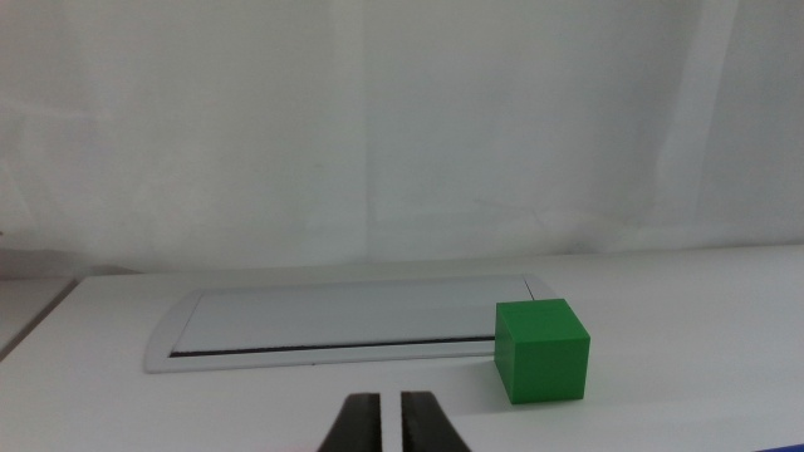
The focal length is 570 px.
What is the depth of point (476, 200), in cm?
55.7
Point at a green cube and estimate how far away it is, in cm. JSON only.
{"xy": [542, 350], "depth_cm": 35.3}
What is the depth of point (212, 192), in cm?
54.0
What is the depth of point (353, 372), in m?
0.408
